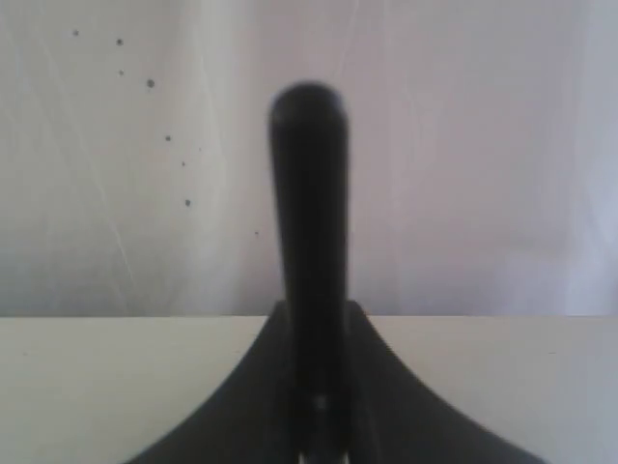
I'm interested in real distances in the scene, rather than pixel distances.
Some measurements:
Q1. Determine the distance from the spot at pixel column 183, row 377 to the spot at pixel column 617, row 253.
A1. ~65.0 cm

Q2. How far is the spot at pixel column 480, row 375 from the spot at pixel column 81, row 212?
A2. ~65.1 cm

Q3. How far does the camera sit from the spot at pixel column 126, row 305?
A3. ~87.7 cm

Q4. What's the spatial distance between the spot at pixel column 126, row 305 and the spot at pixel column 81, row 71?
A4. ~42.1 cm

